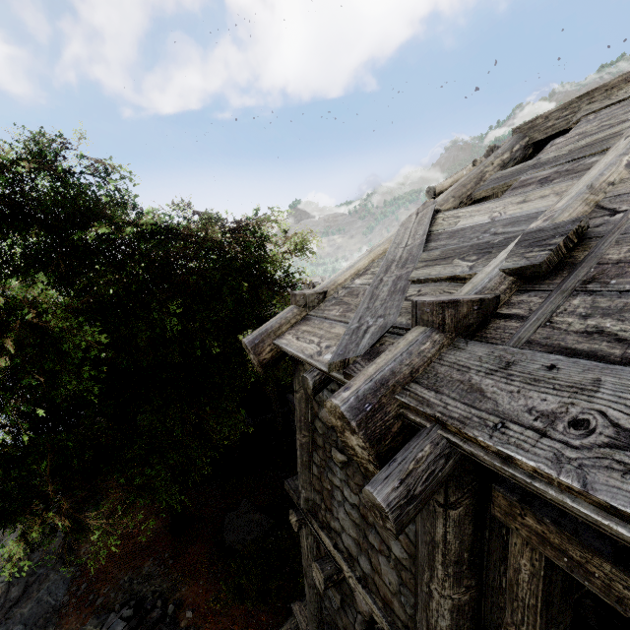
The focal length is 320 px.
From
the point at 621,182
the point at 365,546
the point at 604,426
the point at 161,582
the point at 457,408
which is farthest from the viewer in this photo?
the point at 161,582

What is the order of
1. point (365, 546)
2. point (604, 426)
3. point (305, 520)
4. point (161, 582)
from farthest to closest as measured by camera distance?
1. point (161, 582)
2. point (305, 520)
3. point (365, 546)
4. point (604, 426)

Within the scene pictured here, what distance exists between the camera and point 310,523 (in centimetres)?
467

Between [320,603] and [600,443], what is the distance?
5725 millimetres

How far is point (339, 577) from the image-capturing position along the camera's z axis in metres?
4.00

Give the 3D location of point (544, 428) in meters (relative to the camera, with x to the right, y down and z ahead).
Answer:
(0.89, 0.44, 1.23)

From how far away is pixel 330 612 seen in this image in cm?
465

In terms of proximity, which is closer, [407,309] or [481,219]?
[407,309]

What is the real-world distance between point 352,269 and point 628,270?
3.11 meters

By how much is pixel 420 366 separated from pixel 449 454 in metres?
0.55

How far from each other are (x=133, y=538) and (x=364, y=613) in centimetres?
1324

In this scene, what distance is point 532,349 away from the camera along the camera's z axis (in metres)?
1.59

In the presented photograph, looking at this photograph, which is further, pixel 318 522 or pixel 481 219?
pixel 318 522

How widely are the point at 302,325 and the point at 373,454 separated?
2340 mm

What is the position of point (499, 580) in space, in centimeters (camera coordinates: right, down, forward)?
(128, 184, 218)

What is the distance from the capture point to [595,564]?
1550mm

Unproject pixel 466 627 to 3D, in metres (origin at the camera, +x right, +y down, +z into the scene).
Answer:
(1.12, 2.31, 2.33)

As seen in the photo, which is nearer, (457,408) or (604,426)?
(604,426)

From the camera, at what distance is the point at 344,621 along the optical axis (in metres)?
4.25

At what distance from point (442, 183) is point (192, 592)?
45.3 feet

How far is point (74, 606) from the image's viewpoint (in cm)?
1016

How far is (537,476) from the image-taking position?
1.15 m

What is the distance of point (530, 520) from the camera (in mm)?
1841
